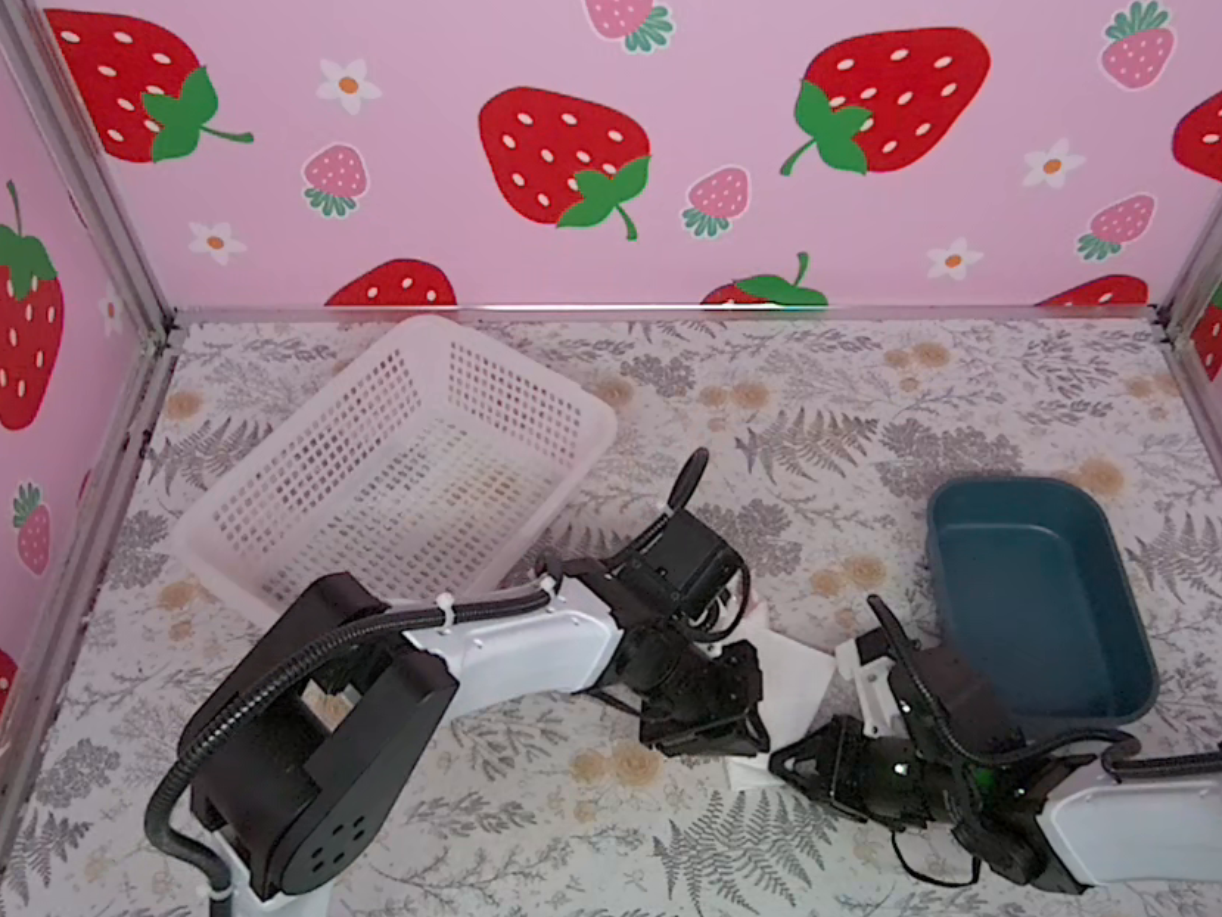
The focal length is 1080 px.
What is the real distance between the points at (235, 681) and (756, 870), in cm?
49.3
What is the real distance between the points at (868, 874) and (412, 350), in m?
0.639
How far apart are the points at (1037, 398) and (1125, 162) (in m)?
0.263
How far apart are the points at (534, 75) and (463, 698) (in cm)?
68.2
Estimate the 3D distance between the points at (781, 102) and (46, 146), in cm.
72.7
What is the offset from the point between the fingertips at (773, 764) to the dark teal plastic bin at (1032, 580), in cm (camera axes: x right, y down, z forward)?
26.0, -13.7, 11.3
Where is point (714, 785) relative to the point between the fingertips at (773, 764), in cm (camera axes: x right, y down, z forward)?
-5.0, 1.6, -0.4
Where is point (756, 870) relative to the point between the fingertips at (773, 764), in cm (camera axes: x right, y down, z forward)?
-2.0, 6.8, -4.9
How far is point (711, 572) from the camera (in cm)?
77.8
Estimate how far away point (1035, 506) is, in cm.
100.4
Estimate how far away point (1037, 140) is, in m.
1.118
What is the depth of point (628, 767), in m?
0.904
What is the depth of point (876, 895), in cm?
83.9
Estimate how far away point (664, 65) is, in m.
1.044
